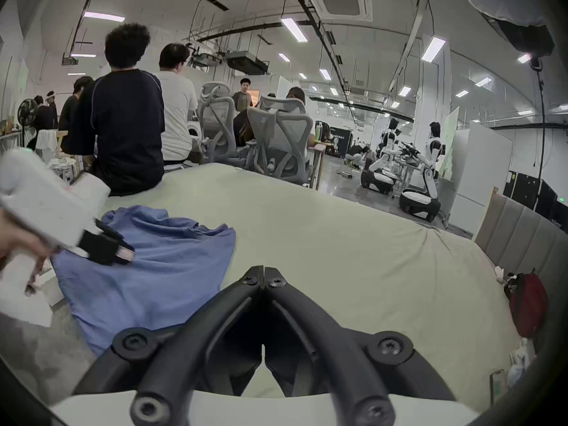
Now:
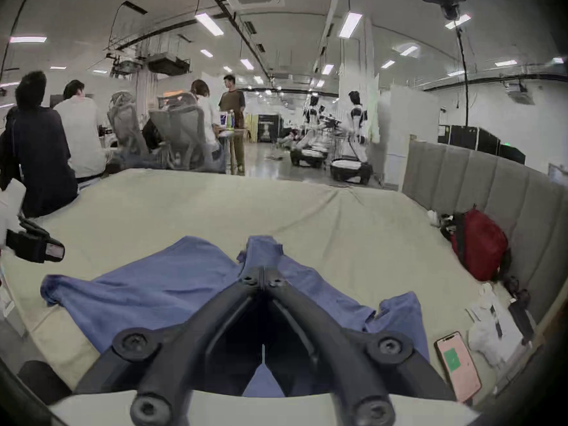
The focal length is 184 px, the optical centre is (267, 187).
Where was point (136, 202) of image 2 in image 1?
[245, 210]
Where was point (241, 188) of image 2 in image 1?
[346, 213]
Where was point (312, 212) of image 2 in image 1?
[414, 251]
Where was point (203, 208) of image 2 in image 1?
[322, 231]
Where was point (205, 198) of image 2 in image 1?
[317, 219]
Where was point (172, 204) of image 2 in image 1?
[287, 220]
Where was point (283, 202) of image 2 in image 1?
[388, 237]
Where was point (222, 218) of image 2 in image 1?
[344, 246]
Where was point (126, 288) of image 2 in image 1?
hidden
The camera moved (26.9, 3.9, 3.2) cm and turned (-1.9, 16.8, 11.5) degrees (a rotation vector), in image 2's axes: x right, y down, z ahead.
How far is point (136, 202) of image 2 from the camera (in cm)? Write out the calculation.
Match in image 1: (245, 210)
Lens distortion: too large to triangulate
Depth by eye ≈ 64.3 cm
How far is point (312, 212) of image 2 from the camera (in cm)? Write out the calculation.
Match in image 1: (414, 251)
Lens distortion: too large to triangulate
Depth by eye ≈ 69.2 cm
